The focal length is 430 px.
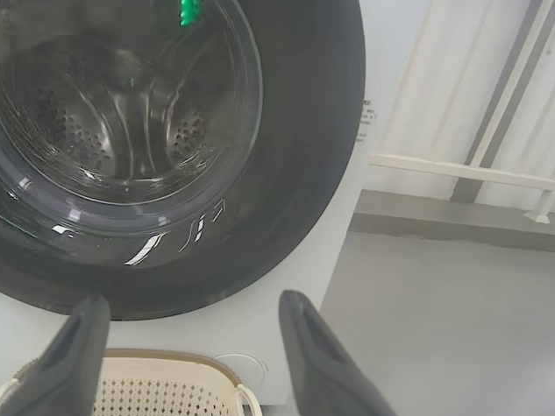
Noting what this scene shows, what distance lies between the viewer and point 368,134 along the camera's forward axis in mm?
528

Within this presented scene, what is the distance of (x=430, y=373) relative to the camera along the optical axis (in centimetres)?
90.9

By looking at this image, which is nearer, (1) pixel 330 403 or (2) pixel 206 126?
(1) pixel 330 403

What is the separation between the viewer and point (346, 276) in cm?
122.9

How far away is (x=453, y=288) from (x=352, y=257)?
0.294m

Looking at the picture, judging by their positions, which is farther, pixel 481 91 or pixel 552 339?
pixel 481 91

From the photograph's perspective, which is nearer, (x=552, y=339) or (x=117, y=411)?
(x=117, y=411)

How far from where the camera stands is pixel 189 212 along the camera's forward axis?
52.0cm

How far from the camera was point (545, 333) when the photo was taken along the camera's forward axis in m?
1.183

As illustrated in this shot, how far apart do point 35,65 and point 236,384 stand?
449 mm

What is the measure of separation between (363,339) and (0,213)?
0.783 meters

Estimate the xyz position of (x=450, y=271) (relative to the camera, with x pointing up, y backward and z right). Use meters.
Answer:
(-0.203, -1.417, 0.534)

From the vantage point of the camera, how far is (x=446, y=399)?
84.7cm

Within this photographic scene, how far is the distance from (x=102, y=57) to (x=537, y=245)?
180.6cm

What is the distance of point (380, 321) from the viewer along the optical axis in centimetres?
105.0

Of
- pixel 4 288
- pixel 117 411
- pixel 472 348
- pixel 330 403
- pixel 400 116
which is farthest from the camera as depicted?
pixel 400 116

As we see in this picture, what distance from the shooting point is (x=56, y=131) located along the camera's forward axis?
456 mm

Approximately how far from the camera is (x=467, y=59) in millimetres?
1567

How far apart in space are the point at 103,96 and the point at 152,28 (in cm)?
8.9

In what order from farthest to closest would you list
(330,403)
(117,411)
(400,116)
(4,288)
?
(400,116)
(117,411)
(4,288)
(330,403)

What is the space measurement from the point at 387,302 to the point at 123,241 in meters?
0.838

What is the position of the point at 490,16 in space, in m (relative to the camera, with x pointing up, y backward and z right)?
(0.611, -1.557, 0.677)

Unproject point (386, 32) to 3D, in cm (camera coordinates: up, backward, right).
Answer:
(18.0, -48.8, 11.0)
